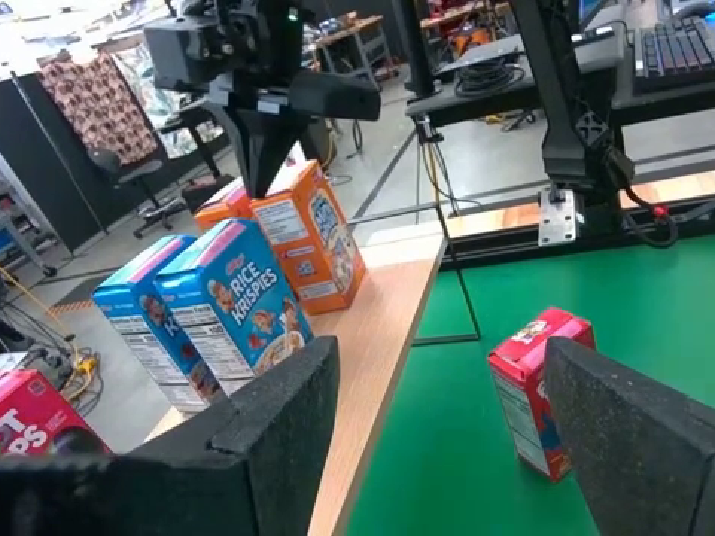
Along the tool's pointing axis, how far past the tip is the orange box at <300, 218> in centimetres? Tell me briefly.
Looks like 29.1 centimeters.

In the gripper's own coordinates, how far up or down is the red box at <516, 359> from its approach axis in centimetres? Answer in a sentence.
The red box at <516, 359> is 12.1 centimeters down.

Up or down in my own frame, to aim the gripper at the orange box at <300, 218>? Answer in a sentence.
It's down in the gripper's frame.

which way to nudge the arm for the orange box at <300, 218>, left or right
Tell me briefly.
left

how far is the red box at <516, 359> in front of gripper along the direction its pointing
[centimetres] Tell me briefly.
Approximately 20.7 centimeters.

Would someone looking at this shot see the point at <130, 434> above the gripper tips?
No.

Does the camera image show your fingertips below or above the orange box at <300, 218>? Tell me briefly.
In the camera image, the fingertips are below the orange box at <300, 218>.

